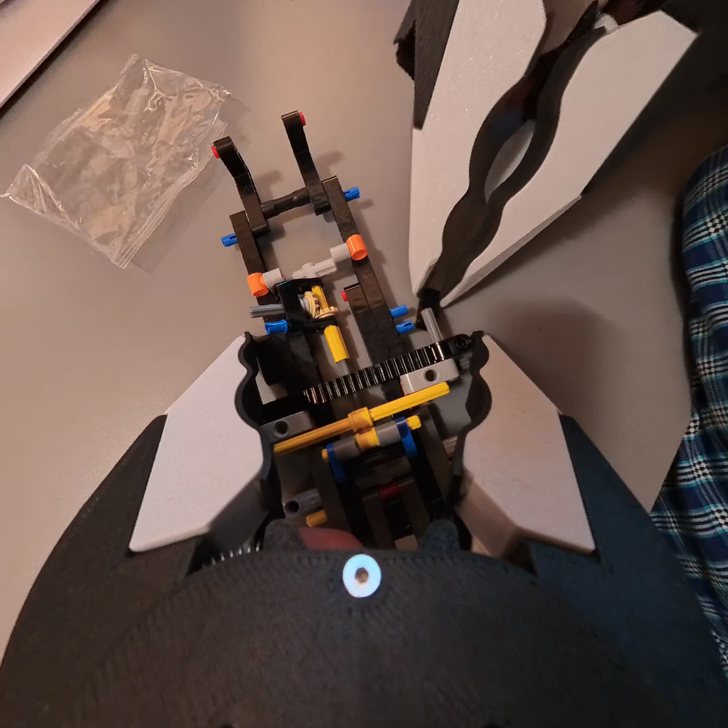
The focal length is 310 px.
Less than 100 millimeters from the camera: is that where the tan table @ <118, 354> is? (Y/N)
N
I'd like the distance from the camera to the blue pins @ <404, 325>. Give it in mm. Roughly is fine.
about 142 millimeters
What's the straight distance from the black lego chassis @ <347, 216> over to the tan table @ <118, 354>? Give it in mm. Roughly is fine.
about 130 millimeters
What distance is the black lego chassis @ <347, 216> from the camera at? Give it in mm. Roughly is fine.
about 146 millimeters
